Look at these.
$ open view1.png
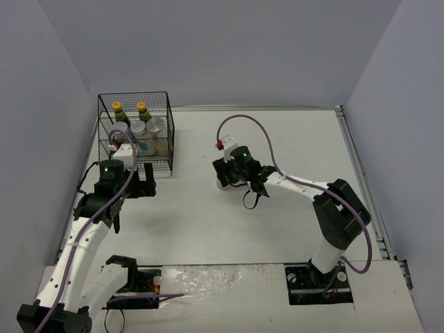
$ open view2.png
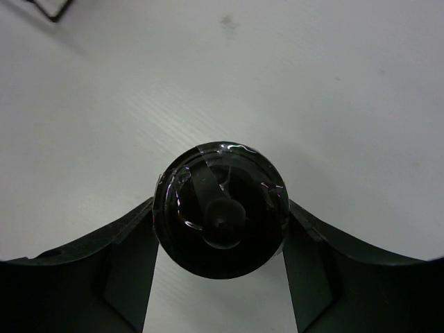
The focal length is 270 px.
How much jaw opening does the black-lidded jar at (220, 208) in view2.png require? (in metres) Approx. 0.059 metres.
